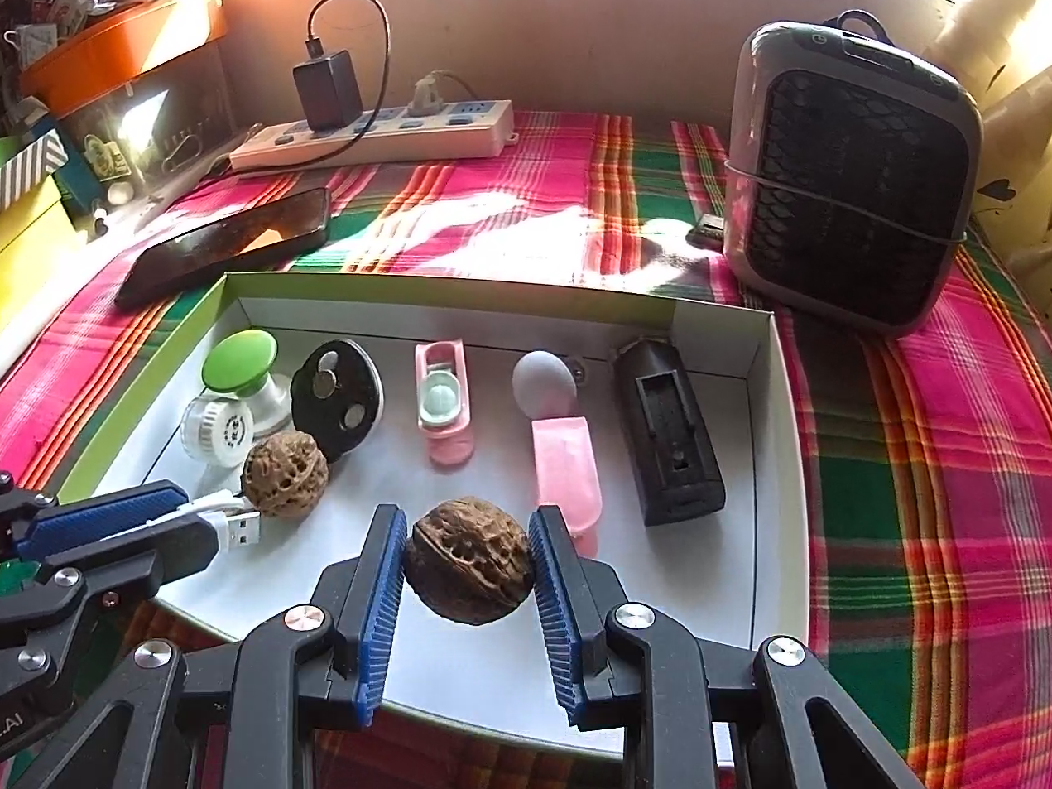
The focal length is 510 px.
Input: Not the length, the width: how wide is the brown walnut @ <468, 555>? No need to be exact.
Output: 3 cm
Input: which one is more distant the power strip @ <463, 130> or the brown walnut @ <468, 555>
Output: the power strip
